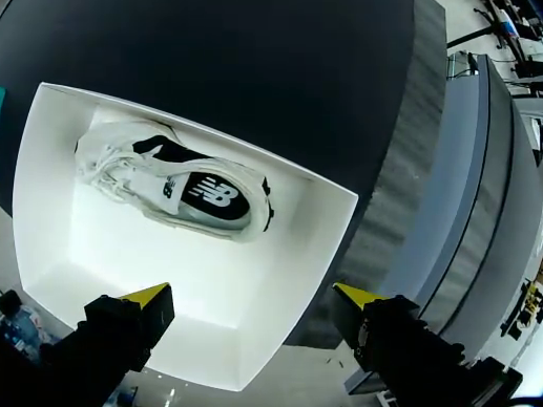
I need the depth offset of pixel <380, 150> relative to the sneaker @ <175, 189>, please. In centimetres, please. 12.5
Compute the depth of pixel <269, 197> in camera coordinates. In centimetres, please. 32.1
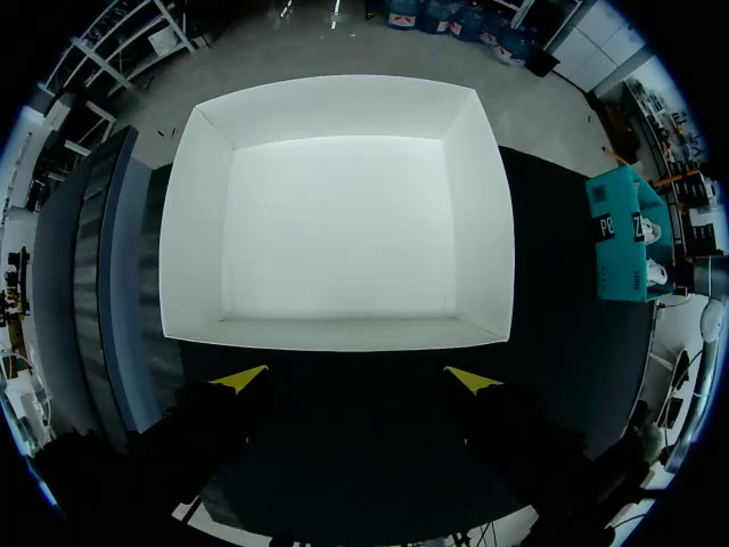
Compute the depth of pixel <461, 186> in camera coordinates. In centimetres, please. 30.6
